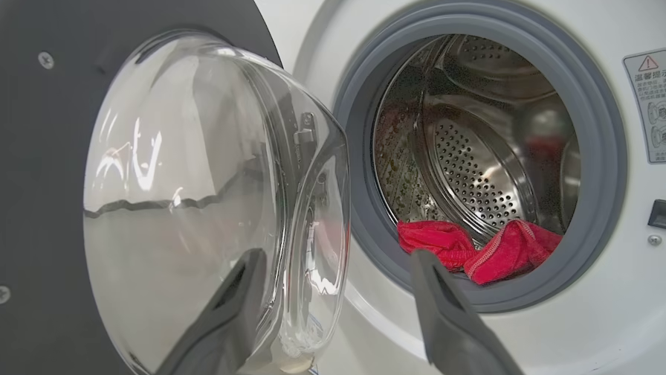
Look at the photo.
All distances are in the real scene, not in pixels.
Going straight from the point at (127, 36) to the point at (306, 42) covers 11.9 in.
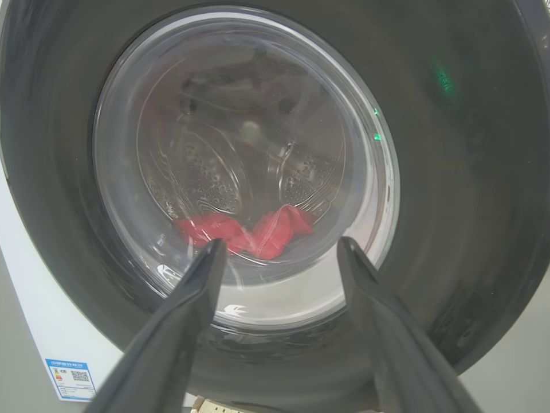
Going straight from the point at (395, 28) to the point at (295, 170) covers 8.1 in.
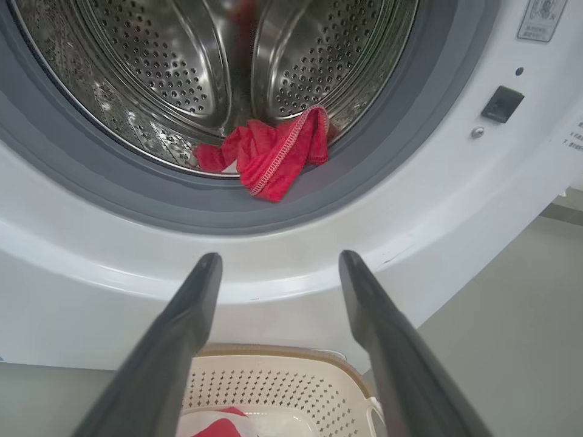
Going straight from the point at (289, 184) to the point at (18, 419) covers 18.6 in.
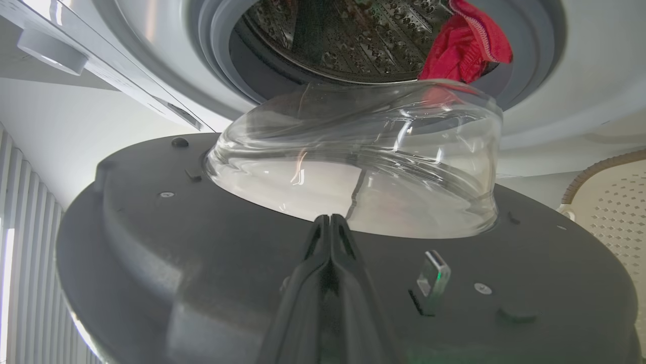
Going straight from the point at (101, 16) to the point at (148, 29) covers 1.3 in.
